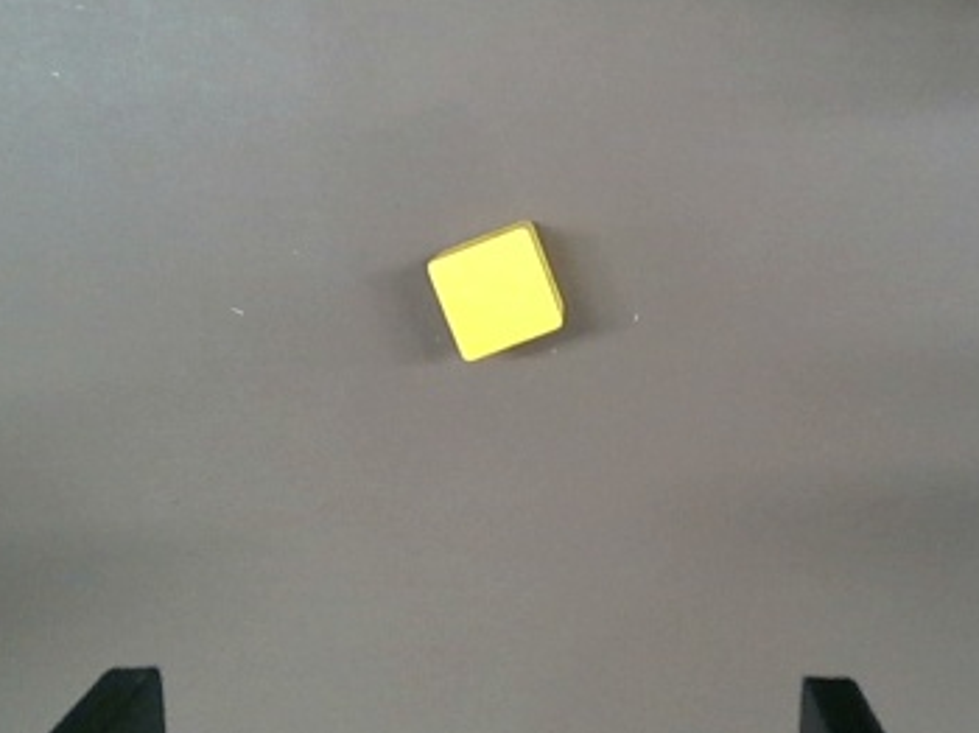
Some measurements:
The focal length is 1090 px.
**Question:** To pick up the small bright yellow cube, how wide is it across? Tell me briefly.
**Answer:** Around 2.0 inches across.

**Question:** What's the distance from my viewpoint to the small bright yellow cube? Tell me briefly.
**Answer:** Somewhere near 19.2 inches.

